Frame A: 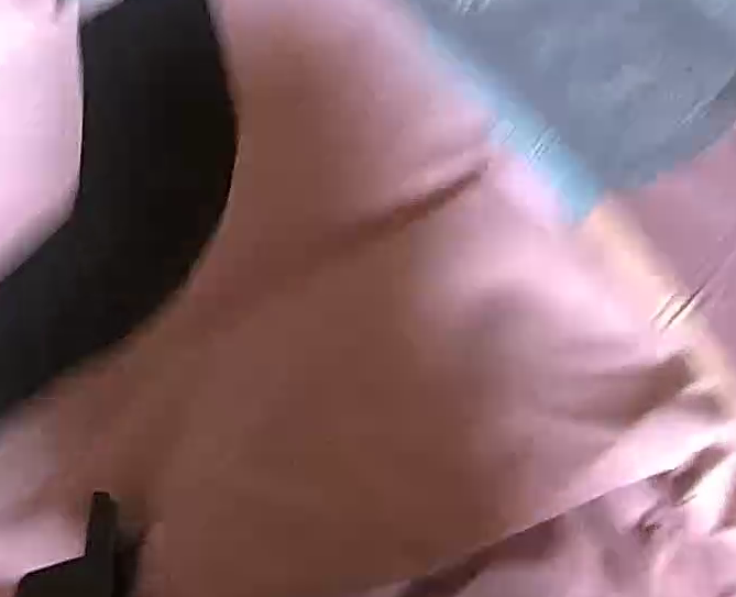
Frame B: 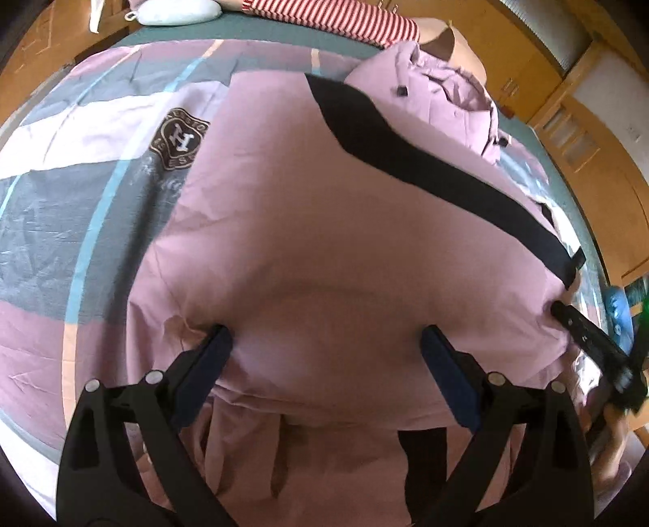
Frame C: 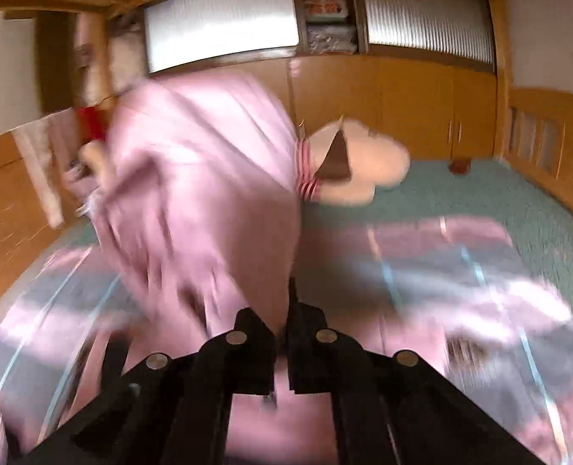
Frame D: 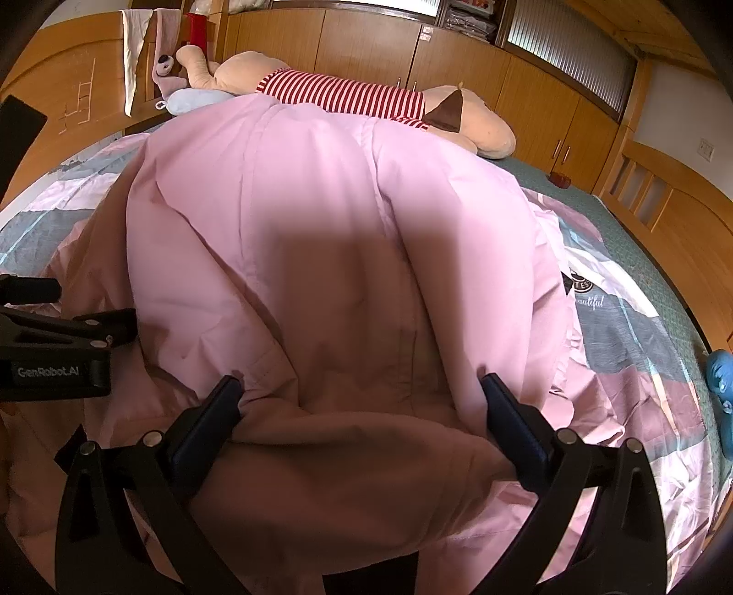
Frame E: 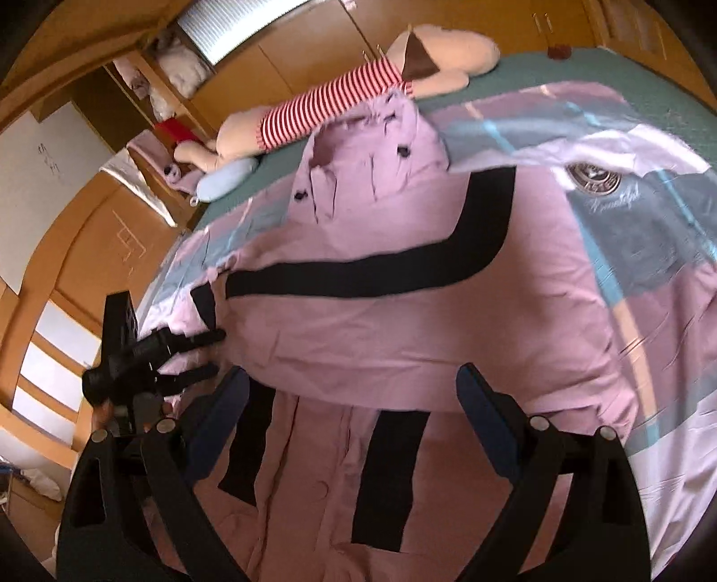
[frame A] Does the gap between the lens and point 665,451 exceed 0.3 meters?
No.
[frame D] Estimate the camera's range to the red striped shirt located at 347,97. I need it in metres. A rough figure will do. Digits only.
0.70
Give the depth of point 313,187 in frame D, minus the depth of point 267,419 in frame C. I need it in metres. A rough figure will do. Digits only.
-0.13
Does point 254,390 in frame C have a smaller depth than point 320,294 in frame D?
Yes.
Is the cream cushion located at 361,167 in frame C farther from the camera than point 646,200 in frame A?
Yes.
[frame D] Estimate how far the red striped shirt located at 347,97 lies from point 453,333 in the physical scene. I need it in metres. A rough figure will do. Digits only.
0.87
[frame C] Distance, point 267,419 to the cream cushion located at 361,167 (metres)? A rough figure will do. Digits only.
0.69
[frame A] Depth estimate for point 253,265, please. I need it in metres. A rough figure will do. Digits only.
0.16
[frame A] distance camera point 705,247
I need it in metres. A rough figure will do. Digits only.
0.19
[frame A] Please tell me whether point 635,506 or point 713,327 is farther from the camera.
point 713,327
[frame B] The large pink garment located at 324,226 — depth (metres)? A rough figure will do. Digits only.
0.11
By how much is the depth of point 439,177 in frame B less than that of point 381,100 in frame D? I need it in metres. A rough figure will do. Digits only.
0.57
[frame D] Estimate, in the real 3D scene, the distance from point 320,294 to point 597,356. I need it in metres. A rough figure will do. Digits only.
0.30
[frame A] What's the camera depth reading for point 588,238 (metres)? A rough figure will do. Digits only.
0.20
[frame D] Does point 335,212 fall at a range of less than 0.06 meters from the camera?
No.
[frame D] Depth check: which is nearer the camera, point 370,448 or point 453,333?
point 370,448
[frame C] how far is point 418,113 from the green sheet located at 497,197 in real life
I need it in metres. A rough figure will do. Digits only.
0.52
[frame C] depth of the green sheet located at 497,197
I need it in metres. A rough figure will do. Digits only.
0.67
